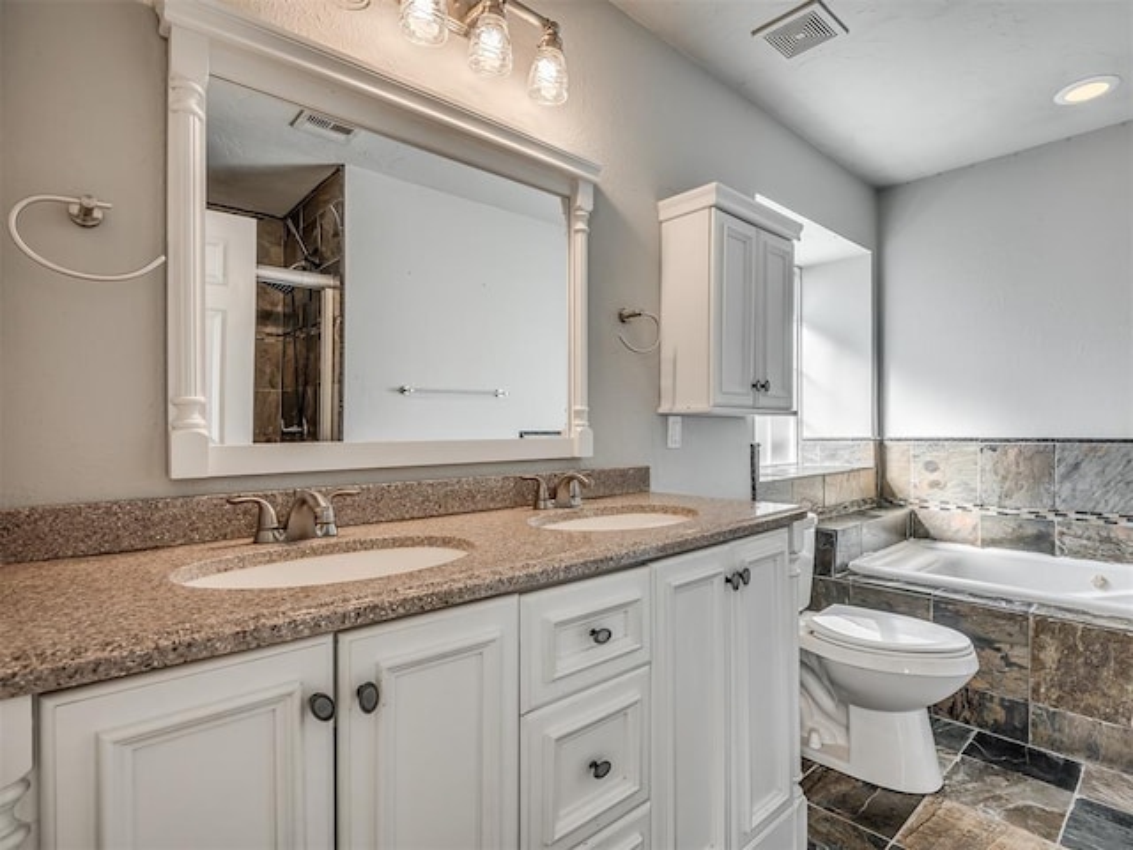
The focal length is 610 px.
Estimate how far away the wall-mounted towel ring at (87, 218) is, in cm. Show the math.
Edge pixels: (10, 237), (166, 257)
Physical size ≈ 26.7 cm
Size in pixels = √((166 - 10)² + (257 - 237)²) = 157 px
Depth = focal length · physical size / size in pixels = 610 · 26.7 / 157 = 103.7 cm
